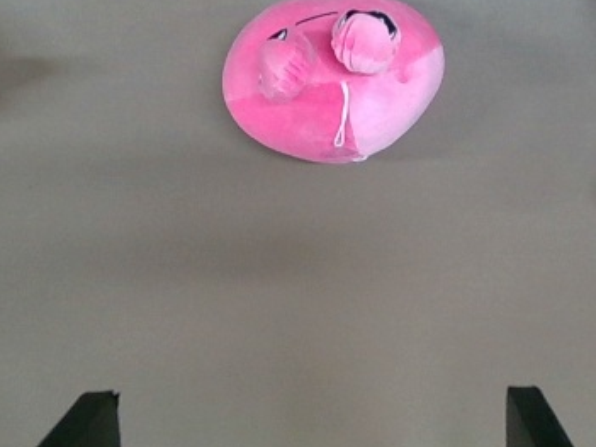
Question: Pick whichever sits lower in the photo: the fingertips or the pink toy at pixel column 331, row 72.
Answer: In the photo, the fingertips appear lower than the pink toy at pixel column 331, row 72.

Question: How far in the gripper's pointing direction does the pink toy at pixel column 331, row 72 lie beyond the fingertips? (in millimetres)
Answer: 342 millimetres more.

